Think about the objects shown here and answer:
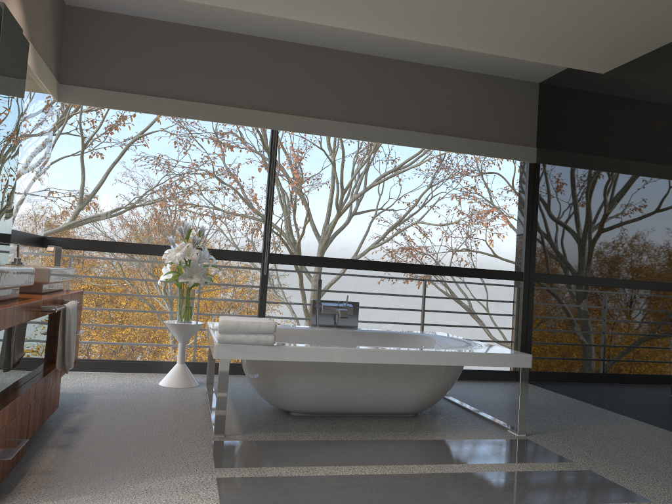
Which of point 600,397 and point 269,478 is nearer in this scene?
point 269,478

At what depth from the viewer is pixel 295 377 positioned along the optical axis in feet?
11.6

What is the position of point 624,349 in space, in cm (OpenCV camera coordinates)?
(222, 79, 448)

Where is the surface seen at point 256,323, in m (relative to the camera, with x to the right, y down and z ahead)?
(-0.44, 0.42, 3.21)

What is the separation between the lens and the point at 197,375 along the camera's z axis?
493cm

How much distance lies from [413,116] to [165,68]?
2.28 metres

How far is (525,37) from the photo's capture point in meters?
4.35

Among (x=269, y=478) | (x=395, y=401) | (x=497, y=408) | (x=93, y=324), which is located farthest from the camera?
(x=93, y=324)

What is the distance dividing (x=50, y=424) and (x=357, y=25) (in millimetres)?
3341

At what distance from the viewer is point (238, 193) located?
18.4m

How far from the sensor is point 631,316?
443 cm

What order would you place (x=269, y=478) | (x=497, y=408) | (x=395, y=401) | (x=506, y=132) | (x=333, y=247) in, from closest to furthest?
(x=269, y=478) → (x=395, y=401) → (x=497, y=408) → (x=506, y=132) → (x=333, y=247)

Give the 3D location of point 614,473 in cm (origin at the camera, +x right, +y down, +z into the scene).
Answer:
(142, 116, 297)

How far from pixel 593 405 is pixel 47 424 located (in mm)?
4019

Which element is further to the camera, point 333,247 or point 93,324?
point 93,324

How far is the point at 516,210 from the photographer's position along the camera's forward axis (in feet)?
26.2

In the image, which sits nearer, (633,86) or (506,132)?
(633,86)

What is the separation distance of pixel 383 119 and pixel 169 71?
1954 mm

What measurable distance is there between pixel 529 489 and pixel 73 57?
180 inches

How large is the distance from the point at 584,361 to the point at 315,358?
9.06 feet

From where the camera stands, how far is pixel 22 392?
257cm

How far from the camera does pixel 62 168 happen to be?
6.99 m

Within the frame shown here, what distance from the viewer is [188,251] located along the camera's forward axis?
4467 mm
